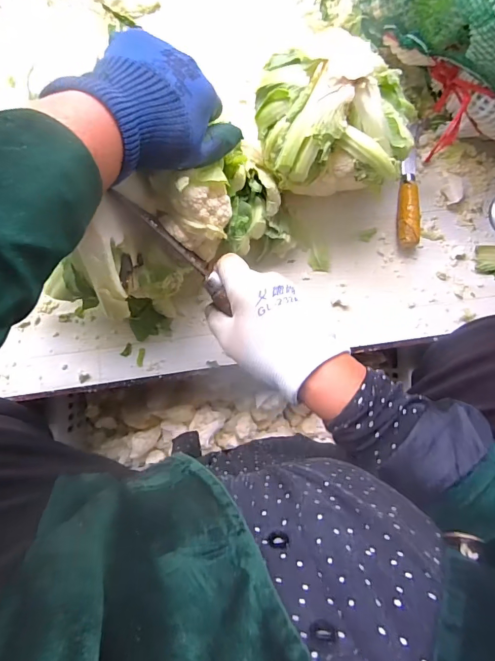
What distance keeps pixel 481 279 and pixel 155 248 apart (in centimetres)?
42.9

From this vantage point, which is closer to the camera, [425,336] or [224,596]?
[224,596]

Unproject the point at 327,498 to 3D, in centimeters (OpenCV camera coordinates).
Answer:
(5.2, 10.8, 27.1)

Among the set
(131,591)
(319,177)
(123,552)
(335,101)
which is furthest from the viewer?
(319,177)

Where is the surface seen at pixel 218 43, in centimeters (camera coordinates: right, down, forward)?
(-4.0, -39.9, 53.2)

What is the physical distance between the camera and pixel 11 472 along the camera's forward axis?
37.8cm

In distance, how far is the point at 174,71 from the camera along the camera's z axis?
1.002 ft

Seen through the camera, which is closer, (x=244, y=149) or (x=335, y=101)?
(x=335, y=101)

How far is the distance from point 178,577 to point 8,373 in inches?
15.13

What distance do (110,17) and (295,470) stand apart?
23.88 inches

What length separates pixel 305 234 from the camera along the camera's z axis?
512 mm

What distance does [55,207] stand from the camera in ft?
0.81

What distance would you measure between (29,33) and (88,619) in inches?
25.75

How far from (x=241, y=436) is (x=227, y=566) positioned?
0.37 m

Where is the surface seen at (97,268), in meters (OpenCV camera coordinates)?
(-0.129, -0.055, 0.351)

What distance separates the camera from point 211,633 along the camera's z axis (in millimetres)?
186

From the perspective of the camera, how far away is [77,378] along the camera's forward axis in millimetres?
494

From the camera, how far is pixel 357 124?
38.8 cm

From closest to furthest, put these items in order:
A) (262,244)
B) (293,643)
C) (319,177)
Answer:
1. (293,643)
2. (319,177)
3. (262,244)

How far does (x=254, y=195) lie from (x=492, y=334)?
12.03 inches

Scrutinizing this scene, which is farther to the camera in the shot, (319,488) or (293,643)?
(319,488)

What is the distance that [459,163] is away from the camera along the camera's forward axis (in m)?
0.53

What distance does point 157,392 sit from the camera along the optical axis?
23.67 inches
